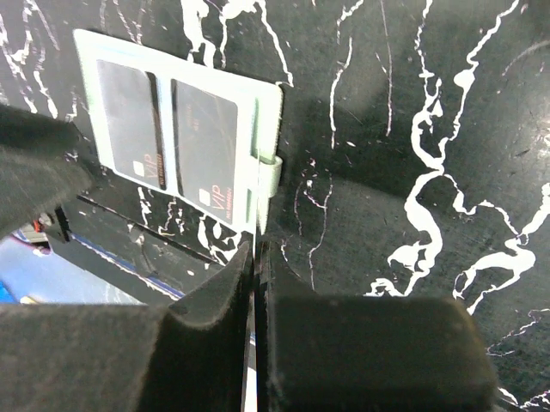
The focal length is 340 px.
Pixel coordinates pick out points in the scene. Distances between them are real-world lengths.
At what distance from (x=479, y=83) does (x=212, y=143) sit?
5.44 inches

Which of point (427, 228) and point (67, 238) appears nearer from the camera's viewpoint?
point (427, 228)

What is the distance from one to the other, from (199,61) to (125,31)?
2.32 inches

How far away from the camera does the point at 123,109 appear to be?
23.3cm

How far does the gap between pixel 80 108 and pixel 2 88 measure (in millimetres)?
112

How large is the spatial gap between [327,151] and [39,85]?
0.260 metres

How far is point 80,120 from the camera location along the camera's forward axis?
0.917ft

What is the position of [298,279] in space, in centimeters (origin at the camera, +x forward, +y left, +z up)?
(9.9, -0.7, -2.1)

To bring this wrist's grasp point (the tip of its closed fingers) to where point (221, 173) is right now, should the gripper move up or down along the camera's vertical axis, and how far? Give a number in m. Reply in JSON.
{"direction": "up", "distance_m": 0.039}

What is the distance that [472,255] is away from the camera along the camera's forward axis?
0.172 metres

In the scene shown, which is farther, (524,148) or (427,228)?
(427,228)

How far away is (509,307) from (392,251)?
65 mm

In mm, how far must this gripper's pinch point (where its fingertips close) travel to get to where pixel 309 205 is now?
68

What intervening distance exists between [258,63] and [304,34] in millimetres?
30

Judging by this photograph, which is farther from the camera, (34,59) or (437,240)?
(34,59)

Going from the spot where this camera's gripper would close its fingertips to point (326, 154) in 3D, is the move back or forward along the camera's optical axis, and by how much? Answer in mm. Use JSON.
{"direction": "forward", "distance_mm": 36}

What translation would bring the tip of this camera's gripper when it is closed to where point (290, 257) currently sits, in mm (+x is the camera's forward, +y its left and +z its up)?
(88, -18, -17)

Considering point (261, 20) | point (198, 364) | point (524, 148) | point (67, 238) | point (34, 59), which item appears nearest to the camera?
point (198, 364)

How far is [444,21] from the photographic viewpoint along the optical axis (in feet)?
0.431

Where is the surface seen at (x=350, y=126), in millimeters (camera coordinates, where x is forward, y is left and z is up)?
(170, -38, 42)

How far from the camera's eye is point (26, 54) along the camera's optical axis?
0.889 feet

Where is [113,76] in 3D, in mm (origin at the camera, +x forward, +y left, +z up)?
(224, 108, 89)

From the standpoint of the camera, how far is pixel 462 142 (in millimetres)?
149

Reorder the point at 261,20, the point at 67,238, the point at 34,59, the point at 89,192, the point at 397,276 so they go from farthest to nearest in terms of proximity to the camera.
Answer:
the point at 67,238, the point at 89,192, the point at 34,59, the point at 397,276, the point at 261,20

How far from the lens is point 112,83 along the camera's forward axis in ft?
0.748

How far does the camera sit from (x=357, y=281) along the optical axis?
219 mm

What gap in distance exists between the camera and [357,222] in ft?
0.647
